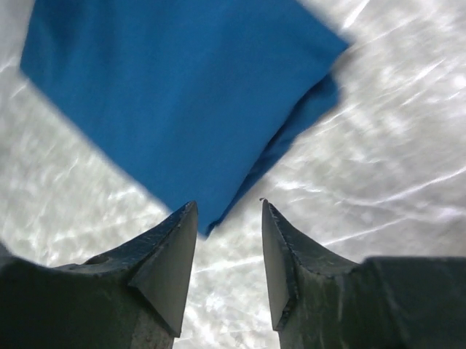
I need to line up with the blue cloth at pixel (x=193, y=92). How far sideways in cm? Roughly is fine.
Answer: left: 4
How far must you still advance to be level with the blue cloth in cm? Roughly is fine.
Answer: 13
